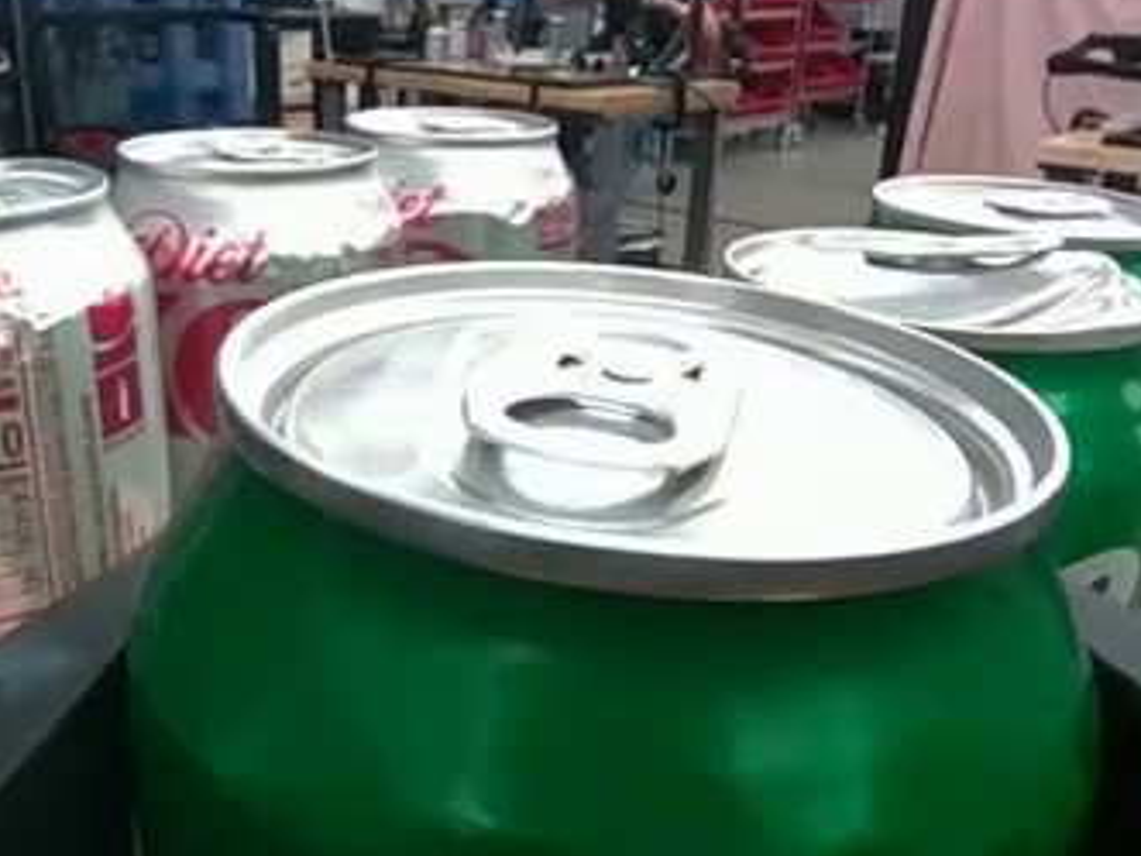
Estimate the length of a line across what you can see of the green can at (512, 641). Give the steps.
True span ≈ 6.1 cm
Opposite edges: (132, 641), (1080, 641)
Apparent span = 1080 − 132 = 948 px
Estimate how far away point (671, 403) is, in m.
0.072
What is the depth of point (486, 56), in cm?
323.3
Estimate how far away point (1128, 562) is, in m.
0.135
